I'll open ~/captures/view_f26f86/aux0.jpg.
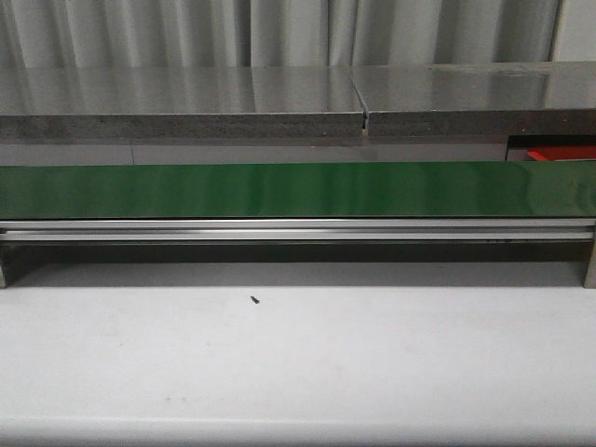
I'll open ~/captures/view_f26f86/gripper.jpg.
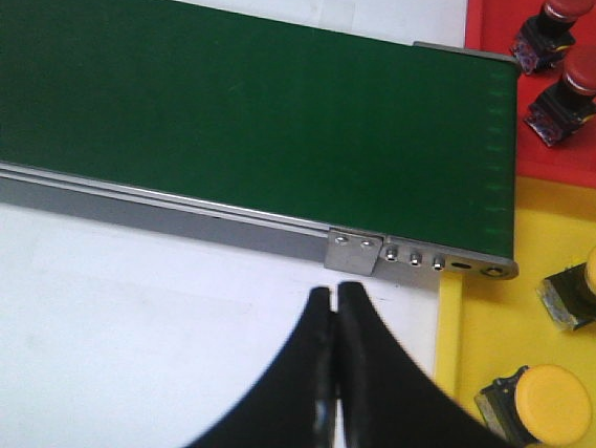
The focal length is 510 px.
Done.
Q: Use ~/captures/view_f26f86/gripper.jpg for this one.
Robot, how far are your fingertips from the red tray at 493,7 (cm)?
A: Around 44.6 cm.
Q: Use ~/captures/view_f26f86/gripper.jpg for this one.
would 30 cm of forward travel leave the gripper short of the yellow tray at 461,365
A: No.
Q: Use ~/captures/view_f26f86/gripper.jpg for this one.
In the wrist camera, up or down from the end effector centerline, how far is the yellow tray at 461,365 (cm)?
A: Down by 15.6 cm.
